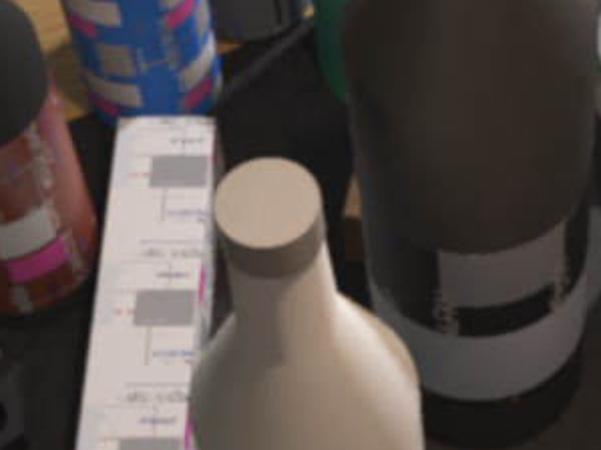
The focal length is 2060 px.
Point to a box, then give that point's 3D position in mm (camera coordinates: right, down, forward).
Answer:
(149,326), at (-63, 43, 867)

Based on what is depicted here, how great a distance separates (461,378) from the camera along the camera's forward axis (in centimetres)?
81.2

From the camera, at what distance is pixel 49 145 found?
83.3cm

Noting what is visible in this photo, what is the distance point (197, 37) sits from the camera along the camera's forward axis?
925mm

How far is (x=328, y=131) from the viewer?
0.961 m

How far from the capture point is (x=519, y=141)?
0.680 metres

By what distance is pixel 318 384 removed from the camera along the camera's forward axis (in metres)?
0.629

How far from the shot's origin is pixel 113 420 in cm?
84.4
